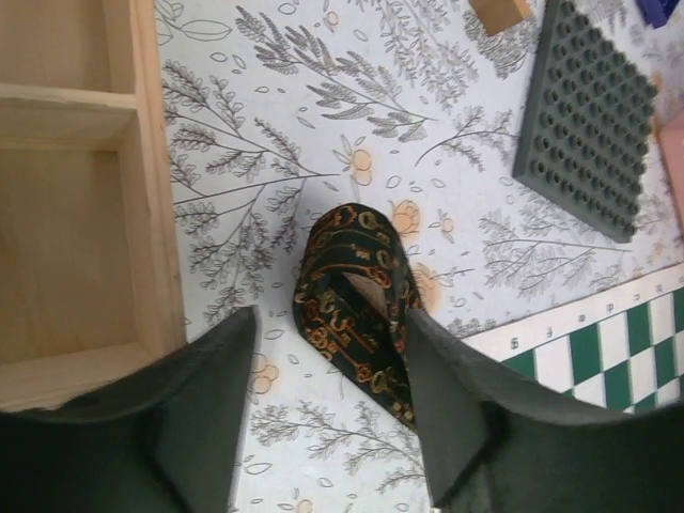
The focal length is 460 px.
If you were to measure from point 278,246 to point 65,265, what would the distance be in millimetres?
82

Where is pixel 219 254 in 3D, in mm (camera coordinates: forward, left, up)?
(188, 50, 1)

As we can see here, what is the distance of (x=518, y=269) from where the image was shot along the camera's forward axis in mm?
285

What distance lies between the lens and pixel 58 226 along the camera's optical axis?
15.5 centimetres

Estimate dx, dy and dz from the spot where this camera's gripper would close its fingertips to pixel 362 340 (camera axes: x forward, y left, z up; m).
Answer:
(0.064, -0.014, -0.019)

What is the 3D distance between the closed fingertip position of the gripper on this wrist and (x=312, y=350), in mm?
64

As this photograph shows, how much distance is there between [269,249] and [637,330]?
312 mm

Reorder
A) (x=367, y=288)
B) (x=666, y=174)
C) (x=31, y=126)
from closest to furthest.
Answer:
(x=31, y=126) → (x=367, y=288) → (x=666, y=174)

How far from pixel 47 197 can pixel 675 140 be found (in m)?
0.431

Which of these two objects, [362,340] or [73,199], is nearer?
[73,199]

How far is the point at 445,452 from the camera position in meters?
0.084

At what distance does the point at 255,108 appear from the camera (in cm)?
19.7

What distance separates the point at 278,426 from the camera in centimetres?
20.0

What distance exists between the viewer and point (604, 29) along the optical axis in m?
0.341

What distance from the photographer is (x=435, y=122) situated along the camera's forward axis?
25.1cm

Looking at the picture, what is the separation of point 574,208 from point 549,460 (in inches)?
11.49

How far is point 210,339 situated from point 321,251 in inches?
2.72

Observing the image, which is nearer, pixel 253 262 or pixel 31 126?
pixel 31 126

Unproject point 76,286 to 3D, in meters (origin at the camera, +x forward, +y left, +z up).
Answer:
(0.157, 0.093, -0.011)

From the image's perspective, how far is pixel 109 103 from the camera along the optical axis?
116mm

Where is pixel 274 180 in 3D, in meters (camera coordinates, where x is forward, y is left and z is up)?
(0.201, 0.030, 0.033)

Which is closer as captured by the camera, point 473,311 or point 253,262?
point 253,262

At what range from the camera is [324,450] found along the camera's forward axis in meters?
0.212

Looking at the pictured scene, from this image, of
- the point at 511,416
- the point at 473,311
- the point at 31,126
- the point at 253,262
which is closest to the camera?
the point at 511,416

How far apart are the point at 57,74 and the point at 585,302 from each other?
329mm

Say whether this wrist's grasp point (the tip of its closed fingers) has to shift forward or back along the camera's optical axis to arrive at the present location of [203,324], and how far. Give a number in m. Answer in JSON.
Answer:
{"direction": "forward", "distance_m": 0.035}

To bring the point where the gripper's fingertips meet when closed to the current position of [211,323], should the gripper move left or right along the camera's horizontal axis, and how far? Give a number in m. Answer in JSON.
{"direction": "left", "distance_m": 0.049}
